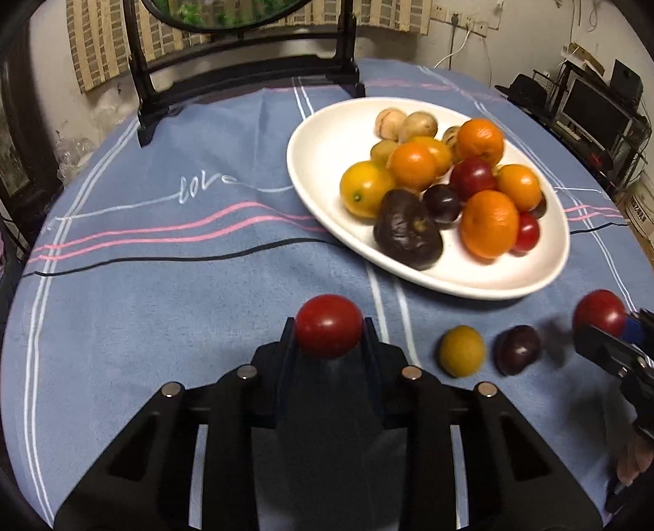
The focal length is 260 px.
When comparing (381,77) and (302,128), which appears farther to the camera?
(381,77)

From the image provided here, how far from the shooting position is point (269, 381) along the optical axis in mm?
78

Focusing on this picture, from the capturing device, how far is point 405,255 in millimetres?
133

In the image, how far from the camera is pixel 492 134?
0.156 meters

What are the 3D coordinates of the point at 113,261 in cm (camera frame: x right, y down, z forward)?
(-16.9, -0.2, 15.1)

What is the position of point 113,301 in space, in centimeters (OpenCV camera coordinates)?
(-15.3, 2.7, 13.5)

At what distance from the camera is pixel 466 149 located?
17.1 cm

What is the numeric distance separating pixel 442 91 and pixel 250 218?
43.2 cm

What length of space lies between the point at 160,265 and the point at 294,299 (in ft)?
0.332

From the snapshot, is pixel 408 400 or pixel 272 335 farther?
pixel 272 335

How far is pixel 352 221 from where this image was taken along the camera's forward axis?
0.548 feet

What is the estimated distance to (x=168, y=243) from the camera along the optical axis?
165 millimetres

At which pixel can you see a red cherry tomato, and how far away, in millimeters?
(329, 326), 103 millimeters

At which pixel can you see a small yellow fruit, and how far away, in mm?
[461, 351], 110 mm

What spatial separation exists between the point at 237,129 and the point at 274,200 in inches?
5.60

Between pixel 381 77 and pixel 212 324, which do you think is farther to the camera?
pixel 381 77

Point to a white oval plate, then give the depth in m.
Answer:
(312, 162), 0.190 m

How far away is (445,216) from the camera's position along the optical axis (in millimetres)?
157

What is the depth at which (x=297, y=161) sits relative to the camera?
174 mm

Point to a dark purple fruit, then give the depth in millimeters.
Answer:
(518, 349), 107 millimeters

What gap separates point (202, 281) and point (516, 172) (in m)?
0.231
